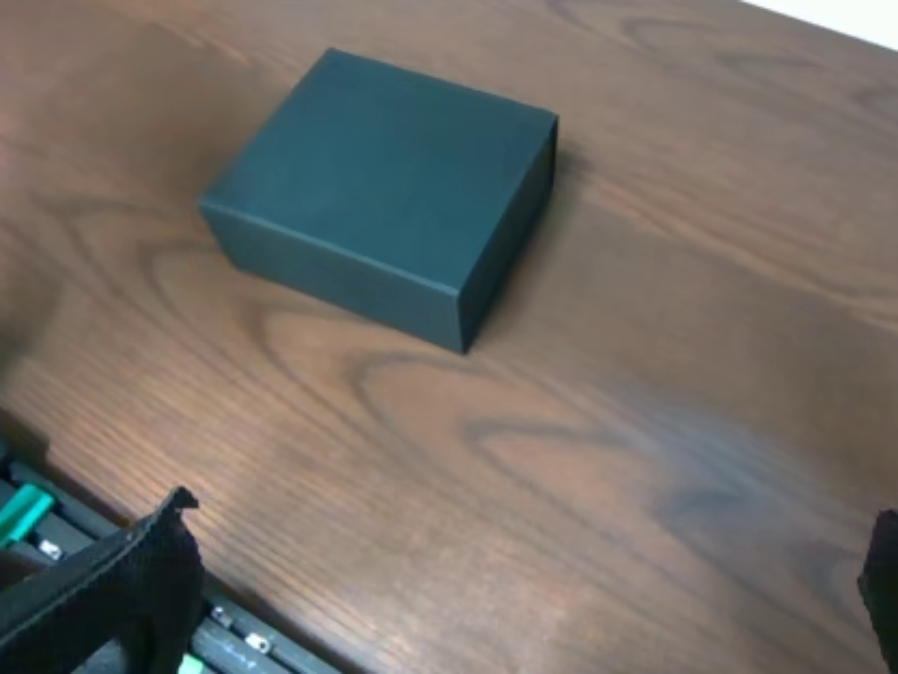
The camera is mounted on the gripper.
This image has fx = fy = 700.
Q: Is the box at (375, 201) on the left or right of the gripper as seen in the photo? Answer in JSON.
A: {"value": "left"}
Q: Would the gripper still be short of the box at (375, 201) after advancing 300 millimeters in the direction it points? Answer in JSON.
A: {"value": true}
